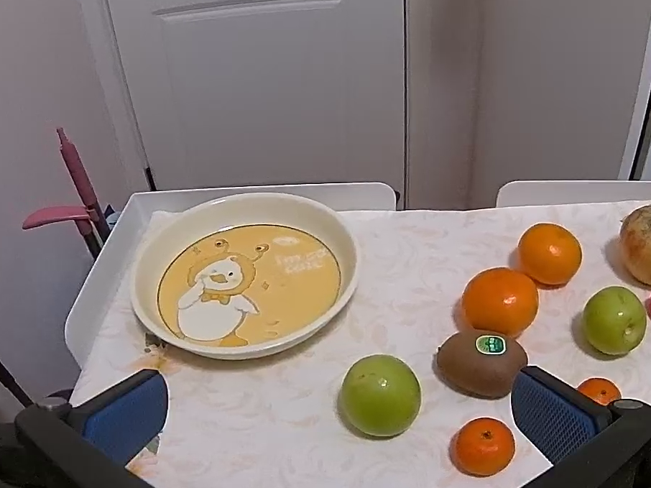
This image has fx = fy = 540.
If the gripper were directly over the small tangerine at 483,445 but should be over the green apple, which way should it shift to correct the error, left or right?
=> Left
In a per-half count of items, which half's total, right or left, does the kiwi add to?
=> Right
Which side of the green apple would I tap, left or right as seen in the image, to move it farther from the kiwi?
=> Right
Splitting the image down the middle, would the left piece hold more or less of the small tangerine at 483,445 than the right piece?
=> Less
